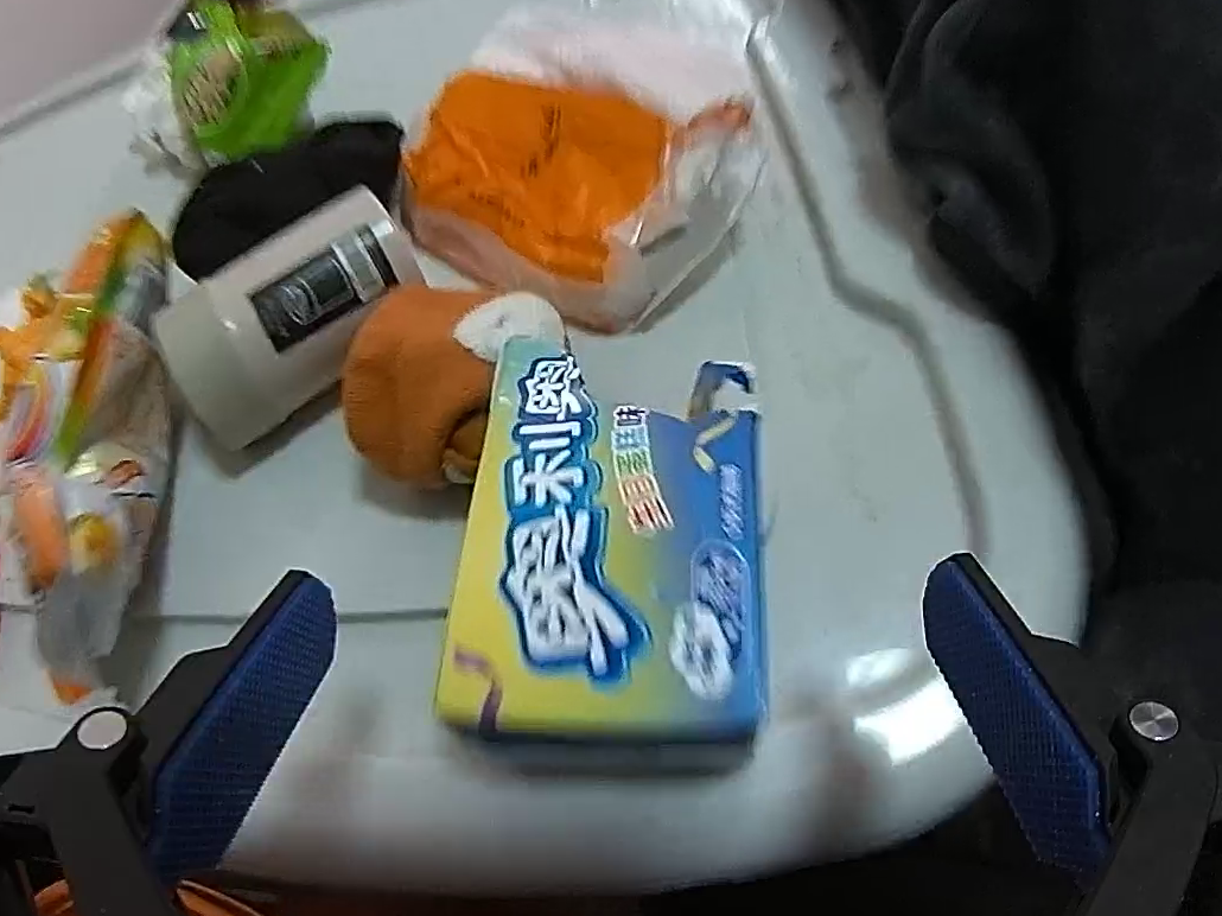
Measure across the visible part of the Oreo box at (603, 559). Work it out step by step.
True size ≈ 5.3 cm
Endpoints: (464, 542), (761, 579)
Size in pixels = sqrt((761 - 464)^2 + (579 - 542)^2) = 299 px
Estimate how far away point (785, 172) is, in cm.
25.7
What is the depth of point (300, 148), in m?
0.229
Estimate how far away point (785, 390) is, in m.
0.204
